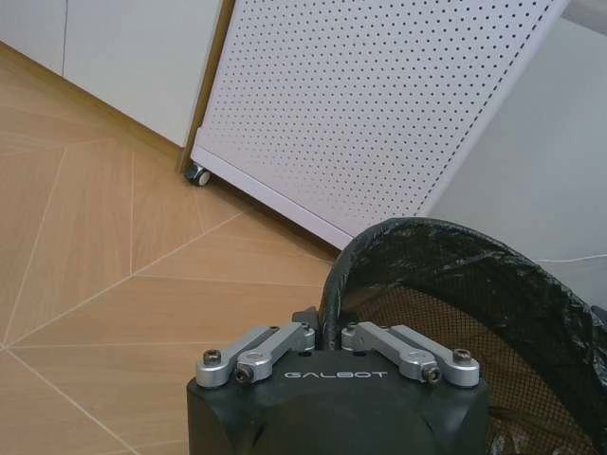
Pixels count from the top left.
Input: Can you tell me which is farther away, the spot at pixel (243, 317) or the spot at pixel (65, 72)?
Output: spot at pixel (65, 72)
Input: Can you tell me which is farther away, the spot at pixel (491, 74) or the spot at pixel (344, 131)?
Output: spot at pixel (344, 131)
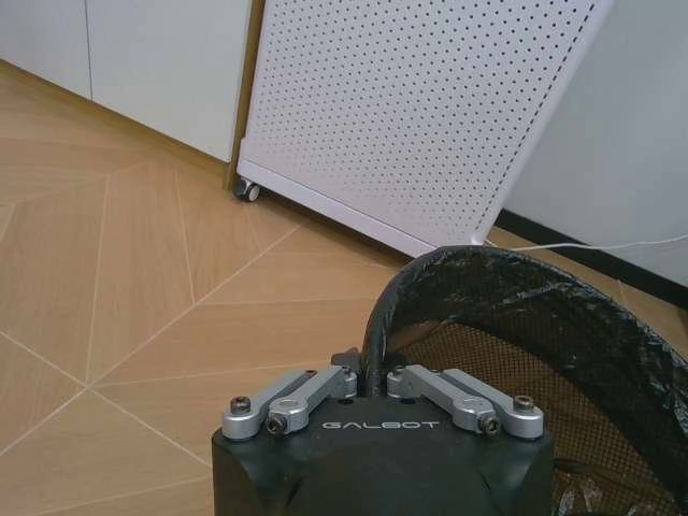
Input: Can you tell me which is farther away, the spot at pixel (672, 209) or the spot at pixel (251, 282)?
Output: spot at pixel (672, 209)
Input: Can you tell me which is farther away, the spot at pixel (325, 254) or the spot at pixel (373, 106)?
Output: spot at pixel (325, 254)
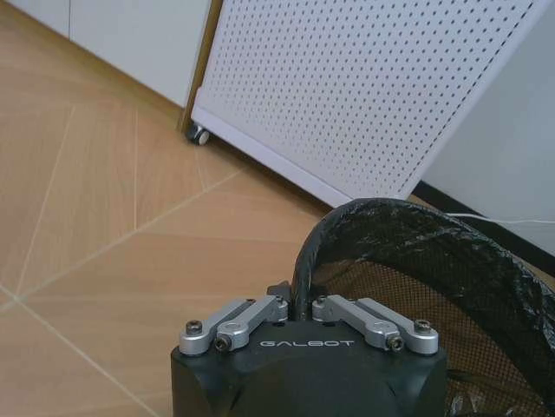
Input: Can you tell me which is farther away, the spot at pixel (42, 307) or the spot at pixel (500, 213)?
Output: spot at pixel (500, 213)
Input: Can you tell me which is farther away, the spot at pixel (248, 113) or the spot at pixel (70, 56)?
Output: spot at pixel (70, 56)
